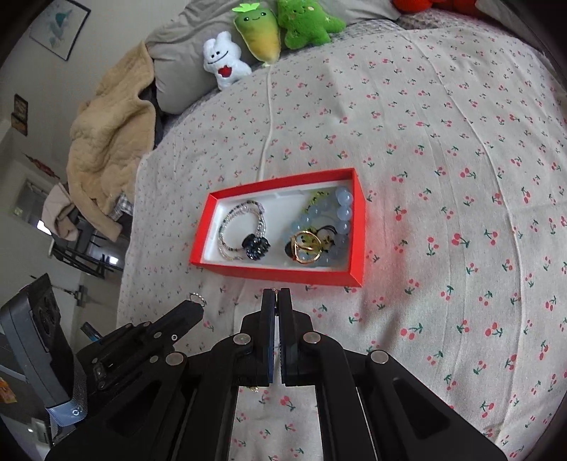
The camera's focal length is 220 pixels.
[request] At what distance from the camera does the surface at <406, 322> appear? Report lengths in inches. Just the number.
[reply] 5.8
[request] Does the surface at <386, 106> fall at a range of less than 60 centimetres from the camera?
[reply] Yes.
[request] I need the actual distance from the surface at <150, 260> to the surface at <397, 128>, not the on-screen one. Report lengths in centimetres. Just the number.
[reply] 50.6
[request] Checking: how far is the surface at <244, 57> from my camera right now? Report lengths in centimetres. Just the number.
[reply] 46.8
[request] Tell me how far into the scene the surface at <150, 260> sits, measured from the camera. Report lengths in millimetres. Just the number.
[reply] 417
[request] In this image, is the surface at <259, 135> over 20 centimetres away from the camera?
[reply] Yes.
